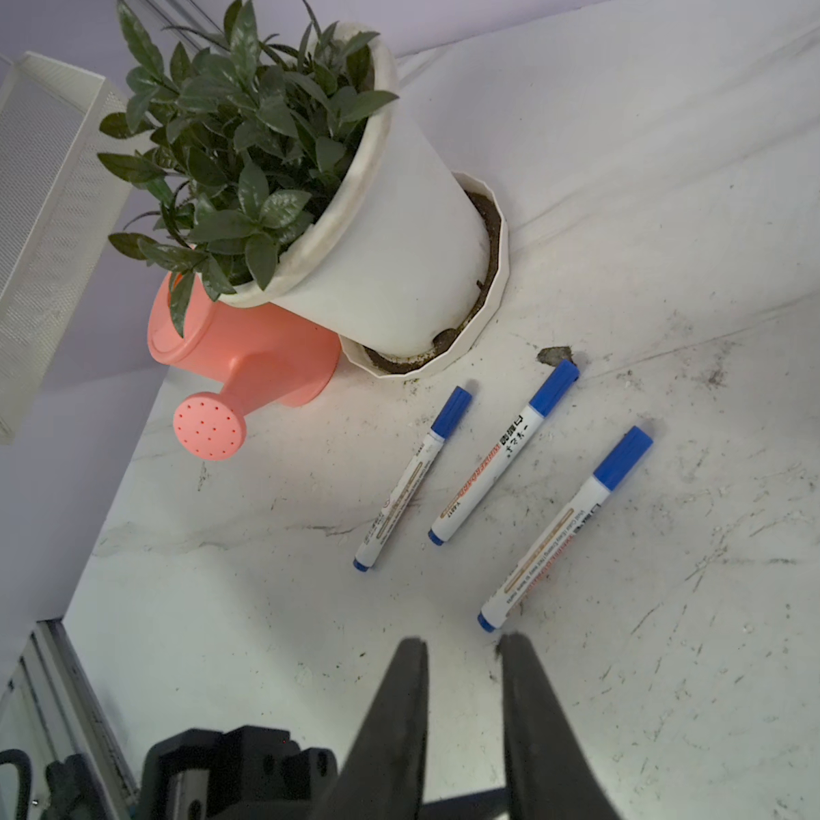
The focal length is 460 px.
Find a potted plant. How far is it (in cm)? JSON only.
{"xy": [325, 254], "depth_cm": 22.7}
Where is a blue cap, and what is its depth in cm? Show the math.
Position in the image: (635, 445)
Opposite edges: (601, 483), (644, 432)
Apparent span = sqrt((644 - 601)^2 + (483 - 432)^2) = 67 px
Real span ≈ 3.4 cm
Depth = focal length * real span / apparent span = 460 * 3.4 / 67 = 23.3 cm
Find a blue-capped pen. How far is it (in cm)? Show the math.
Position in the image: (448, 419)
Opposite edges: (358, 568), (465, 390)
Apparent span = sqrt((465 - 358)^2 + (568 - 390)^2) = 208 px
Real span ≈ 13.9 cm
Depth = focal length * real span / apparent span = 460 * 13.9 / 208 = 30.7 cm
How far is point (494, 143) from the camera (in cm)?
37.7
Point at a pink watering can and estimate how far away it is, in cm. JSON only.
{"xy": [266, 351], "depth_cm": 34.3}
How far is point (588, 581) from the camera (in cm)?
25.0
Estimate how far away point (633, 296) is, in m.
0.28
